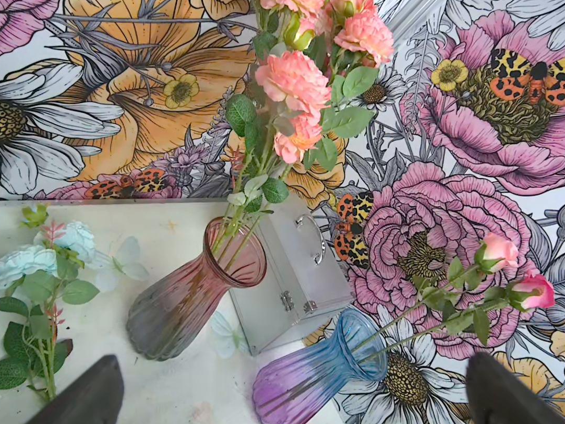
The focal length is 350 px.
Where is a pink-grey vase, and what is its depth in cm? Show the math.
Pixel: (172, 309)
Edge pixels: (138, 352), (251, 235)
Size in pixels = sqrt((251 - 138)^2 + (352 - 235)^2) = 163 px
Real size ≈ 23.2 cm
Depth = focal length * real size / size in pixels = 350 * 23.2 / 163 = 49.8 cm
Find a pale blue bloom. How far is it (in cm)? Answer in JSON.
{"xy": [29, 259], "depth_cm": 42.8}
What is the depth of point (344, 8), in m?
0.462
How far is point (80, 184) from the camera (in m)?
0.595
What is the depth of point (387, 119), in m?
0.757
